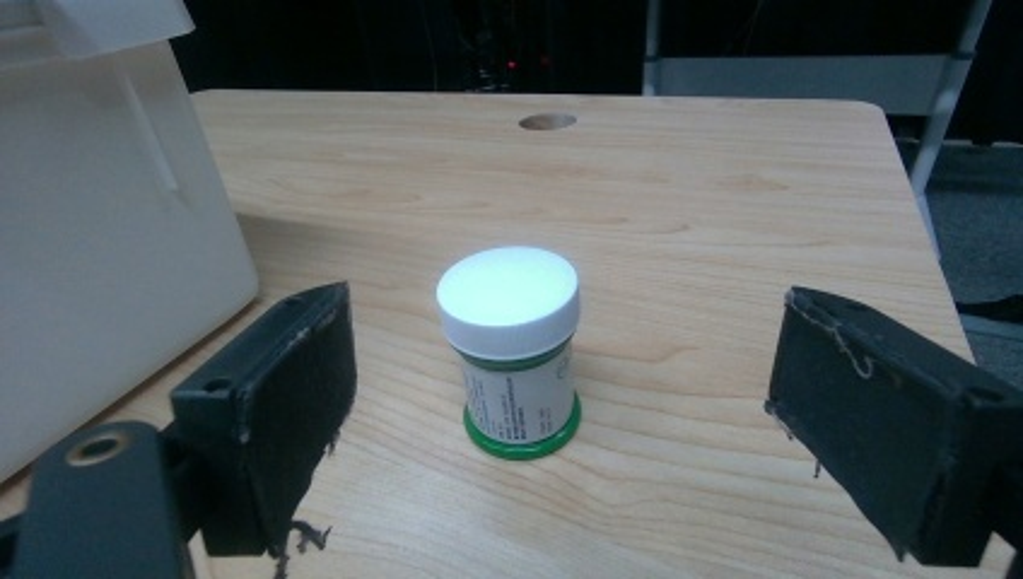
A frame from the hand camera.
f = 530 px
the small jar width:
32 millimetres
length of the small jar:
65 millimetres
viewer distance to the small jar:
146 millimetres
